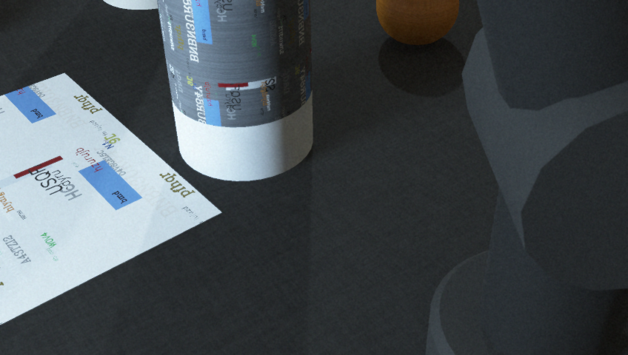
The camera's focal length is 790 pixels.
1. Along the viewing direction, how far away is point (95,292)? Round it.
Roughly 41 cm from the viewpoint.
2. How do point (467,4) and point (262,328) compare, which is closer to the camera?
Point (262,328) sits closer.
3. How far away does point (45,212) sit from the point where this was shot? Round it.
I'd say 46 cm.
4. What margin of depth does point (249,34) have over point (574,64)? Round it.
By about 19 cm.
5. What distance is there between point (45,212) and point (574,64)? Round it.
The distance is about 33 cm.
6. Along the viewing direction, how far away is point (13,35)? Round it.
It's about 64 cm away.
